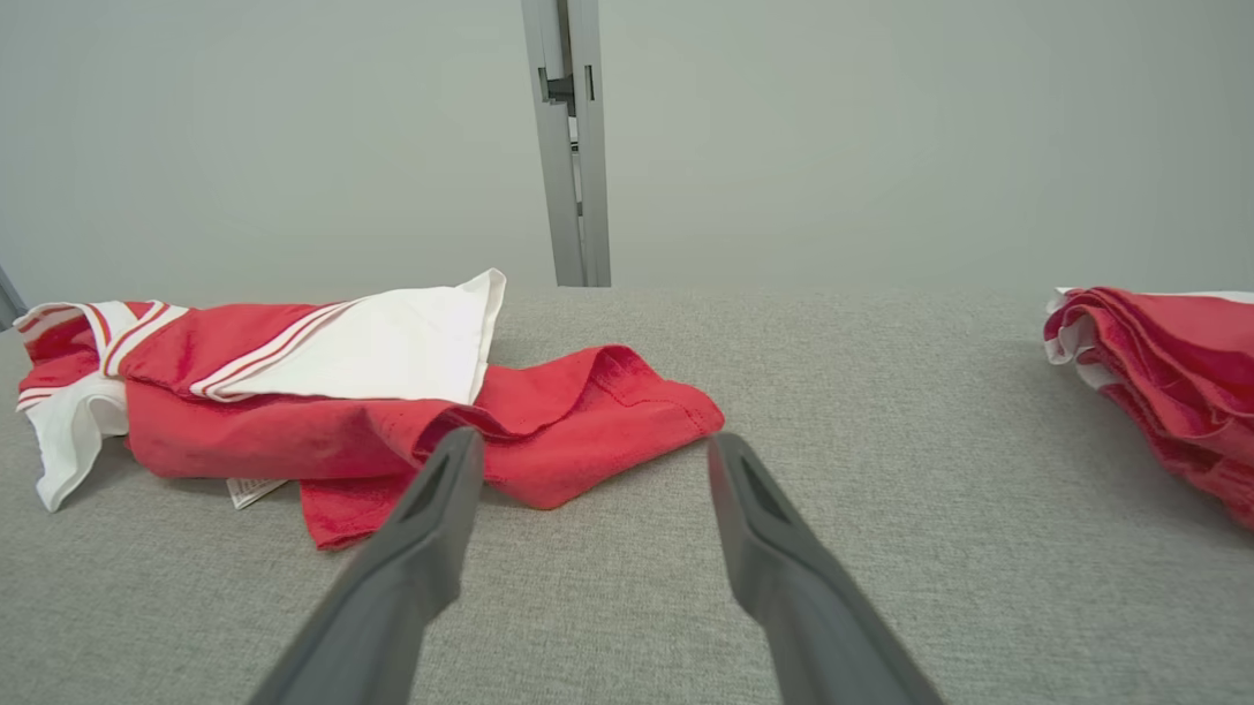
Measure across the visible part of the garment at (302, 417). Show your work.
Real span ≈ 33.4 cm
Edges: (38, 438), (692, 388)
Apparent span = √((692 - 38)² + (438 - 388)²) = 656 px
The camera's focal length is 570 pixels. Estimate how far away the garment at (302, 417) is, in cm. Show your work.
Distance from the camera = focal length · real span / apparent span = 570 · 33.4 / 656 = 29.0 cm
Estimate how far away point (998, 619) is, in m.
0.186
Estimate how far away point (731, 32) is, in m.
0.583
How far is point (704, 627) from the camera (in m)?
0.194
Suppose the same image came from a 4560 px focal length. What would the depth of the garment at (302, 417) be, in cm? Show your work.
Distance from the camera = focal length · real span / apparent span = 4560 · 33.4 / 656 = 232.2 cm
